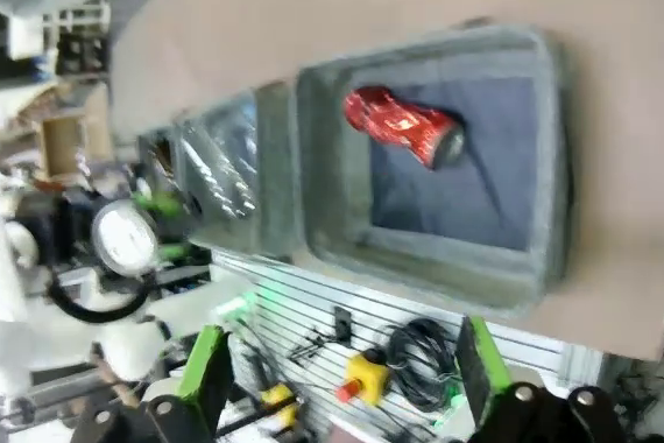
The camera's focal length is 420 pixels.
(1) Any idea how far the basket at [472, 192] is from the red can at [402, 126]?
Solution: approx. 9.4 cm
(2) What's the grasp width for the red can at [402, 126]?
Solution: approx. 4.4 cm
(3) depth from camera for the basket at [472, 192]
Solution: approx. 40.0 cm
